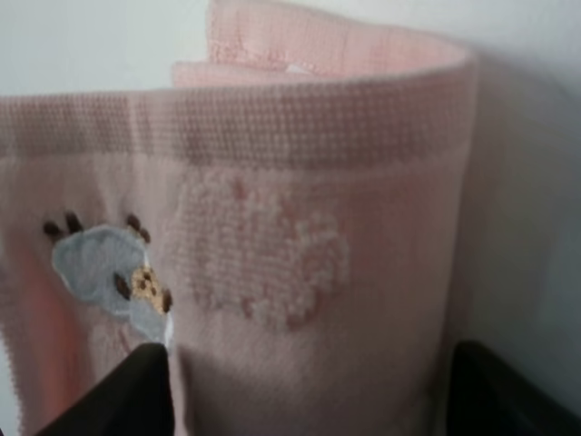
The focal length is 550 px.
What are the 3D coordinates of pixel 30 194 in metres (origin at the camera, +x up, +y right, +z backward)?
(0.006, -0.061, -0.129)

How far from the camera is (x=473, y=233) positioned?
107 mm

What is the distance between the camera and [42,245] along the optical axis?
13.3cm

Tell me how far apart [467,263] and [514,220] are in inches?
0.53

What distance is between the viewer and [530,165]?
0.320 feet

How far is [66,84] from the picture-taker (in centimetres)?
25.5

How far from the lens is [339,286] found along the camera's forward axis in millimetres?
89

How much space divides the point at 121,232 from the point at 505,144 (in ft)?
0.27

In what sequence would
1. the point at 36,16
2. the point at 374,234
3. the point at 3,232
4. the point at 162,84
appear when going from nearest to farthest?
the point at 374,234
the point at 3,232
the point at 162,84
the point at 36,16

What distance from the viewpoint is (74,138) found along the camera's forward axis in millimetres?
122

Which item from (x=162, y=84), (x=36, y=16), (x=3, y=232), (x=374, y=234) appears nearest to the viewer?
(x=374, y=234)

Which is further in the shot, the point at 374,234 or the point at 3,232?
the point at 3,232

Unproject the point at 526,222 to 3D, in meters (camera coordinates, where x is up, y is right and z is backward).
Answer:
(0.000, 0.042, -0.099)

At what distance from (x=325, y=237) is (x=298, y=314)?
1.4 cm

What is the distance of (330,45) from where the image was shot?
12.7 cm

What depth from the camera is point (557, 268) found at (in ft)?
0.32

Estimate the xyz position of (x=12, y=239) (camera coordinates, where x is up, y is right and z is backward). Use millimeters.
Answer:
(-5, -66, -132)

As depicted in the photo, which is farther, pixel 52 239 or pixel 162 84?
pixel 162 84

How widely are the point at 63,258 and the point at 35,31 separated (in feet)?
0.61

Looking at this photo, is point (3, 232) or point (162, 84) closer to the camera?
point (3, 232)

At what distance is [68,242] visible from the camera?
13.2 cm

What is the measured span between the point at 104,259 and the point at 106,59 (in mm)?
121

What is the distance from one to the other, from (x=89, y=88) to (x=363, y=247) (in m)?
0.19
